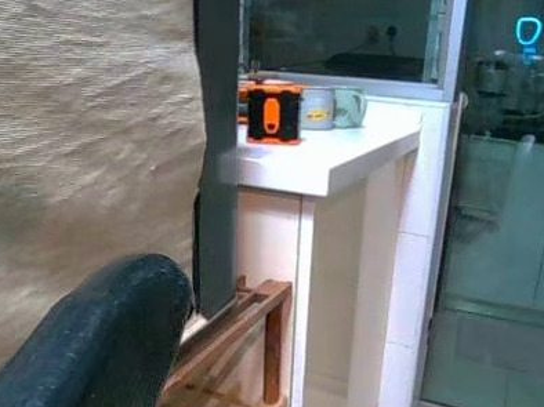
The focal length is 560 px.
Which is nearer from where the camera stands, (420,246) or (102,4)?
(102,4)

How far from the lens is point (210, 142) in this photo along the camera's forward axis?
0.524 meters

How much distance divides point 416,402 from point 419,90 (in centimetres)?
70.6

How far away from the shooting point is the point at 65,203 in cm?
37.0

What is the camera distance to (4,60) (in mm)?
321

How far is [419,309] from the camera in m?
1.124

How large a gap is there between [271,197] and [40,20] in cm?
40.9

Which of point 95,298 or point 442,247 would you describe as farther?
point 442,247

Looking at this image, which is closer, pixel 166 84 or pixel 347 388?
pixel 166 84

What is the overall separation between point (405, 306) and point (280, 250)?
510 mm

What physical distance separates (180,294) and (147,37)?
35.1 centimetres

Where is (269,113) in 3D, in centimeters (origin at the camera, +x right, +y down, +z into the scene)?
(-0.1, -12.7, 80.9)

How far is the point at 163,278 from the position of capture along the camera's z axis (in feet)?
0.308

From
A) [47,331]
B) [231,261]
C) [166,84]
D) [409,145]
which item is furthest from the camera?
[409,145]

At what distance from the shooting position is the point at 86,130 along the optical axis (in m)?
0.376

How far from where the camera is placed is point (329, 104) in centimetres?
99.6

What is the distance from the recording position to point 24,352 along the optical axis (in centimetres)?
6.7

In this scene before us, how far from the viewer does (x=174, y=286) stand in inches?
3.87

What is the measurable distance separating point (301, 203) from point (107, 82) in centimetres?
35.5

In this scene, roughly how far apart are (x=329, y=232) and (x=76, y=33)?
0.464 m

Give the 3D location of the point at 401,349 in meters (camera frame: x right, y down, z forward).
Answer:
(0.274, 0.310, 1.152)

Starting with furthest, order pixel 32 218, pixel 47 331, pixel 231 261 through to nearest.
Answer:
1. pixel 231 261
2. pixel 32 218
3. pixel 47 331

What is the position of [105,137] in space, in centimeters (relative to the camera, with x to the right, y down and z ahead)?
(-11.1, -4.4, 39.1)
